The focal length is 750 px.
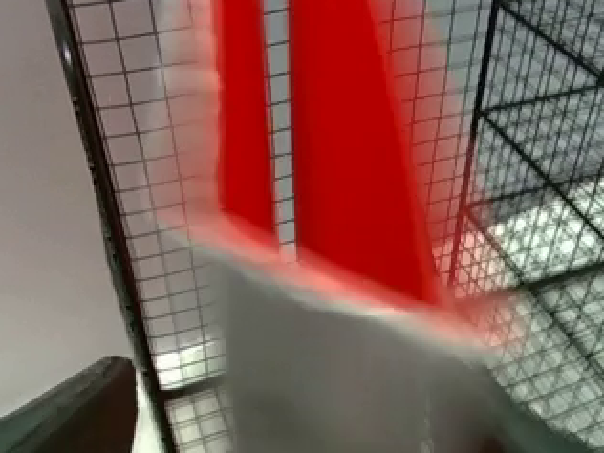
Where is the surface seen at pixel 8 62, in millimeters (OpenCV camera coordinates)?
(-117, -65, 305)

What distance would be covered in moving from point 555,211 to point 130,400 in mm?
439

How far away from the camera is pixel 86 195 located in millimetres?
358

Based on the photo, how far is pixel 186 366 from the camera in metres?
0.420

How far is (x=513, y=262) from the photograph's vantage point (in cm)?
49.3

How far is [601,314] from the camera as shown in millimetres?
459

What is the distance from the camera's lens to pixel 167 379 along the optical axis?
425mm

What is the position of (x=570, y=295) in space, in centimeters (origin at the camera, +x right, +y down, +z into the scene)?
(17.1, 4.4, 47.1)

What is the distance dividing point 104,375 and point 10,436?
1.34 inches

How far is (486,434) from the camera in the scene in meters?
0.108

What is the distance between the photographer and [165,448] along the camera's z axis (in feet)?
1.250

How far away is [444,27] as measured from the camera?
15.92 inches

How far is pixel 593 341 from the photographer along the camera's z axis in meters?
0.443

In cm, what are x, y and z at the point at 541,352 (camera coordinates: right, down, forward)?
(14.2, 7.5, 43.8)

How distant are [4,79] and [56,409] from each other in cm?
23.1
